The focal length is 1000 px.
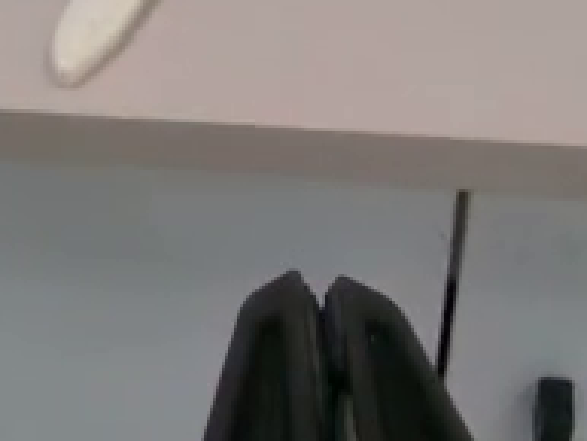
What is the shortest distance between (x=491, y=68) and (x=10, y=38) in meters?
0.173

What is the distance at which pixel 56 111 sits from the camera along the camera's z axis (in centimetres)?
31.7

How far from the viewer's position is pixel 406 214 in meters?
0.334

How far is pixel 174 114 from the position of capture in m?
0.315

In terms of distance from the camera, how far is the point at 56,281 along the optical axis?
0.370 metres

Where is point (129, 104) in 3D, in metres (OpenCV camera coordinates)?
(-0.054, -0.036, 0.321)

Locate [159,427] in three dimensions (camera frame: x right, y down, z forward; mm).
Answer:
(-57, 87, 404)

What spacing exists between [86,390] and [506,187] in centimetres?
19.1

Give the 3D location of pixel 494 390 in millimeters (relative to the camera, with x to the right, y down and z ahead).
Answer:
(76, 66, 380)

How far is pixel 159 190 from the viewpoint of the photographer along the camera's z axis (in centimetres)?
34.1

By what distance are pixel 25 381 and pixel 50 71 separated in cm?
13.5

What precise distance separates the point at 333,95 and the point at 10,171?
116mm

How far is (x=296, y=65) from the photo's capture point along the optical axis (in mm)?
345

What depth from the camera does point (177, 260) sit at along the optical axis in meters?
0.357

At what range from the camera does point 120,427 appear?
40.8cm

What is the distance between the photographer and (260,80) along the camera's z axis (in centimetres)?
33.6
